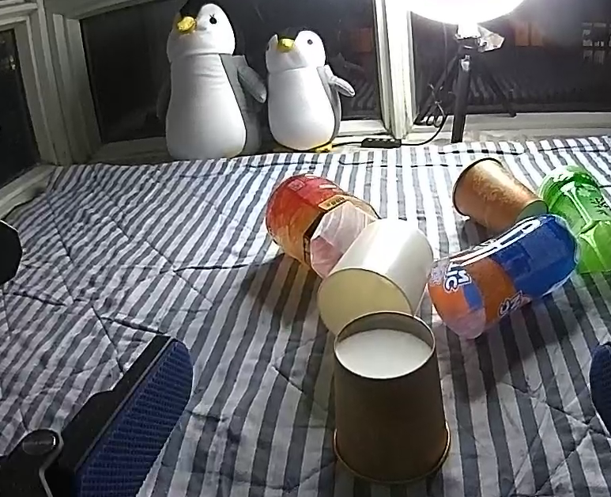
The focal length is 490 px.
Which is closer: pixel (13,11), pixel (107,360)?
pixel (107,360)
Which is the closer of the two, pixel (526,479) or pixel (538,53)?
pixel (526,479)
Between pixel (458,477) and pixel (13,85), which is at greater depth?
pixel (13,85)
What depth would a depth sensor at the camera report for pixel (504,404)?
29.9 centimeters
